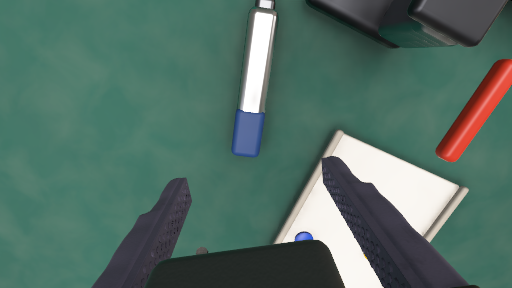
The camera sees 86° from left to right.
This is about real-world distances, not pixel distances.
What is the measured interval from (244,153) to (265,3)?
0.137m

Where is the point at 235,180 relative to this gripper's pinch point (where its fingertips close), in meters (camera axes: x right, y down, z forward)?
(-0.023, 0.019, 0.141)

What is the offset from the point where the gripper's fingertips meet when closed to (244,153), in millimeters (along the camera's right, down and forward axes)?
(-11, -12, 107)

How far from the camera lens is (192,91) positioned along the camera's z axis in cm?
27.6

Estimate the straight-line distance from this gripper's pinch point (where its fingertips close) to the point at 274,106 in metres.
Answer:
0.132

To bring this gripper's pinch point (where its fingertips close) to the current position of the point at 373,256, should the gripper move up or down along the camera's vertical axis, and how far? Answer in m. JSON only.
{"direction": "down", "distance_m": 0.018}

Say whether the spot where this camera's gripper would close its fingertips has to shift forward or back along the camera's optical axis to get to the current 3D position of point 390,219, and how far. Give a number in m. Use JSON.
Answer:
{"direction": "back", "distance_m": 0.068}

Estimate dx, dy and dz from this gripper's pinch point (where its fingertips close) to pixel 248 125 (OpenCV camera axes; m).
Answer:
(-0.007, -0.040, 0.098)

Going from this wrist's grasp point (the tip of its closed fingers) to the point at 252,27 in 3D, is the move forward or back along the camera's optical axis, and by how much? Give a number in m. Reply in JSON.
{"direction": "forward", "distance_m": 0.072}

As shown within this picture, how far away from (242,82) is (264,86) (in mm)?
21

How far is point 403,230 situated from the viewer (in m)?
0.093

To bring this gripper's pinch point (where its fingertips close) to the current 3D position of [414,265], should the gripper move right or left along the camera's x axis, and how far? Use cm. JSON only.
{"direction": "right", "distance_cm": 4.6}

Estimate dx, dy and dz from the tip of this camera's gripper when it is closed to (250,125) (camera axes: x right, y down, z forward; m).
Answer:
(-0.005, -0.040, 0.098)

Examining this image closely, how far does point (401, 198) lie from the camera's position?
0.311m

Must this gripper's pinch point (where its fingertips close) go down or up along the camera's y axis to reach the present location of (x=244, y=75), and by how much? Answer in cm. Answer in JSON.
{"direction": "up", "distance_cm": 8.5}

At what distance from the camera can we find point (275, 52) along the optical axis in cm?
26.7

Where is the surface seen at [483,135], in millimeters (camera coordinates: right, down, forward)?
(248, -9, 300)

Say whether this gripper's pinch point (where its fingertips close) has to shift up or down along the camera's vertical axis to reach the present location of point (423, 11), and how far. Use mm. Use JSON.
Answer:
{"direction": "up", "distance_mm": 98}

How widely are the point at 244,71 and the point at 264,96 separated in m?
0.029

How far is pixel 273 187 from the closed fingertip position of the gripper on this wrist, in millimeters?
149
